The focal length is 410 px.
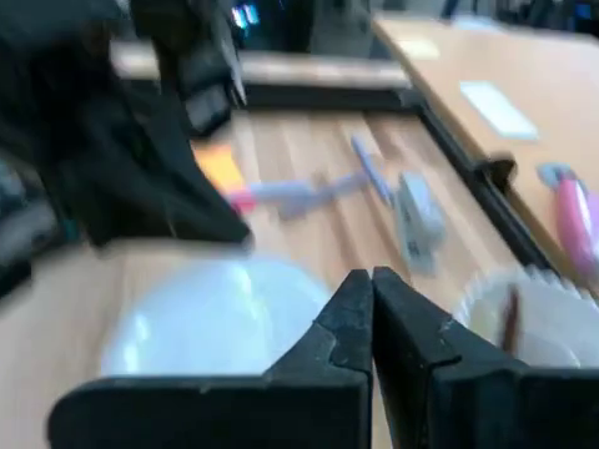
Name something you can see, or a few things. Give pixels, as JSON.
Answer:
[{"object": "bulb", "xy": [219, 336]}]

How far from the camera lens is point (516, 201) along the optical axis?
519 millimetres

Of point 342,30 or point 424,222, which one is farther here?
point 342,30

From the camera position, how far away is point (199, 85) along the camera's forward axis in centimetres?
24.6

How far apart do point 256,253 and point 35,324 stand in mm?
180

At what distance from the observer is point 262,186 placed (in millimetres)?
461

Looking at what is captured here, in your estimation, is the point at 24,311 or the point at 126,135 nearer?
the point at 126,135

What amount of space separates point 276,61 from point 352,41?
235.1 centimetres

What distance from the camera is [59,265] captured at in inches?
14.12

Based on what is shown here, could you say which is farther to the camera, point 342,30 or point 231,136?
point 342,30

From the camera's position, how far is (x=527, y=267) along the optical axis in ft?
1.37

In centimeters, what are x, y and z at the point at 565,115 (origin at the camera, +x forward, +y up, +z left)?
(71.1, 20.2, -49.4)

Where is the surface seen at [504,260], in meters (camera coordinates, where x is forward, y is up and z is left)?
(0.425, -0.039, -0.224)

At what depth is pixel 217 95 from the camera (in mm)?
263

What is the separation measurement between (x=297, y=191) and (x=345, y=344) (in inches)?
15.82

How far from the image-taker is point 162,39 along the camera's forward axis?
228 mm

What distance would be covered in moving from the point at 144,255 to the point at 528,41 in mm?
1055

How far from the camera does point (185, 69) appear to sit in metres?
0.24
